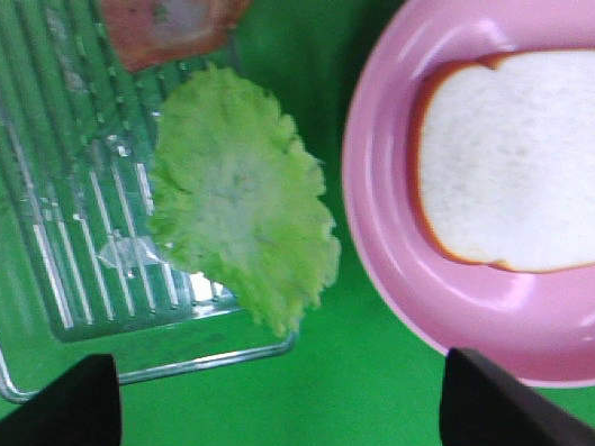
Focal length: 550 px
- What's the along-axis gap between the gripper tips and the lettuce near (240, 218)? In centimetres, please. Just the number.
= 12.9
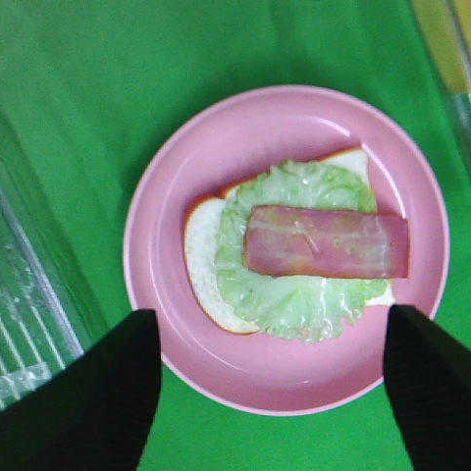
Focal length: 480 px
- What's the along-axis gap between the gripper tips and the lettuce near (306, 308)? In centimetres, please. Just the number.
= 17.6
